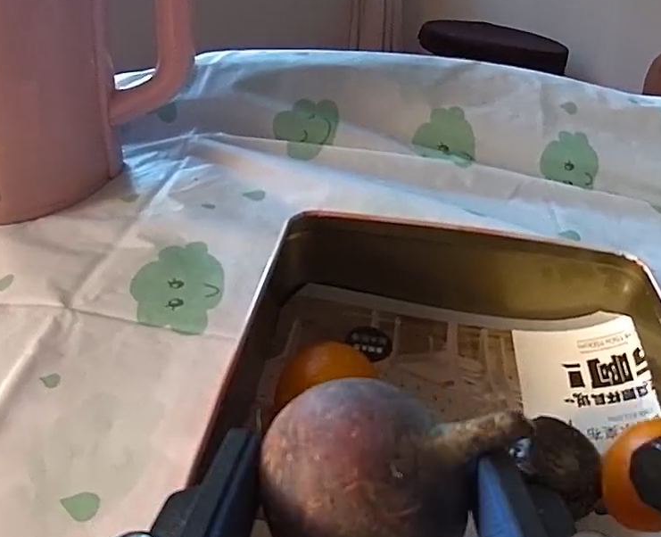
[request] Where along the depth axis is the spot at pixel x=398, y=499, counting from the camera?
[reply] Its depth is about 9.1 centimeters.
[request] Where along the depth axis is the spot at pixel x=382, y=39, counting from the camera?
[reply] Its depth is about 217.8 centimeters.
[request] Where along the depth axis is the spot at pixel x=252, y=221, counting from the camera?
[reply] Its depth is about 29.7 centimeters.
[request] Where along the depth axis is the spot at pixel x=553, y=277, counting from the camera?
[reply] Its depth is about 21.6 centimeters.
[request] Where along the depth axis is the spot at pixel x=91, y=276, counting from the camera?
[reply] Its depth is about 24.8 centimeters.
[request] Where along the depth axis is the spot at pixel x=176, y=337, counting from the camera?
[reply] Its depth is about 21.7 centimeters.
